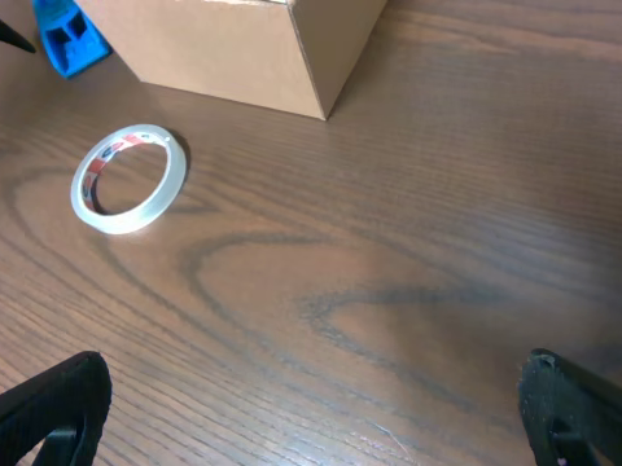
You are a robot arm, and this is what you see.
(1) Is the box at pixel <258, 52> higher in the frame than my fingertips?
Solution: yes
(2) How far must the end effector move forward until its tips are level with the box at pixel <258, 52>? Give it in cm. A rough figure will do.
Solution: approx. 23 centimetres
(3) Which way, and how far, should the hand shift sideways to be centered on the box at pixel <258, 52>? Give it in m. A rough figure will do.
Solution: 0.04 metres left
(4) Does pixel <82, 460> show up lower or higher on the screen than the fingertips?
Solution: lower
